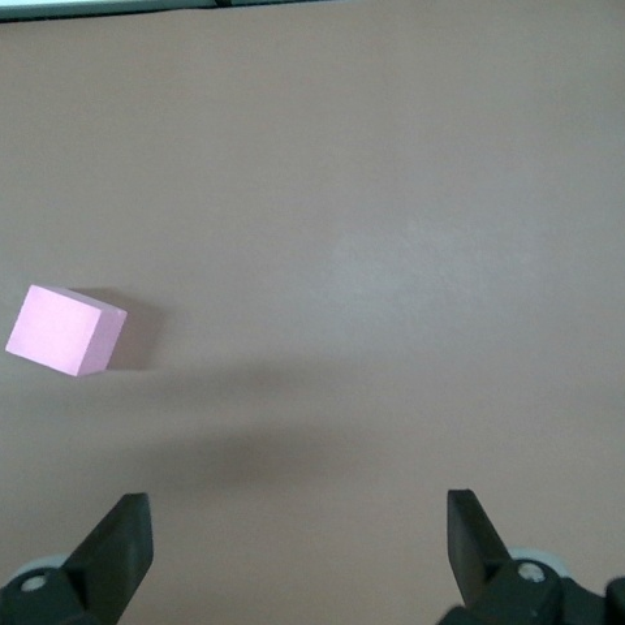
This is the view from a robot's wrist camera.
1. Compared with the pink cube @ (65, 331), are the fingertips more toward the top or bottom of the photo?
Bottom
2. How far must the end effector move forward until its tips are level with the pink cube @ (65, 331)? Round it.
25 centimetres
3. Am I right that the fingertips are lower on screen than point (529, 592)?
No
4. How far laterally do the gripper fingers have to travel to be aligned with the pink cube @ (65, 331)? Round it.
Left: 21 centimetres
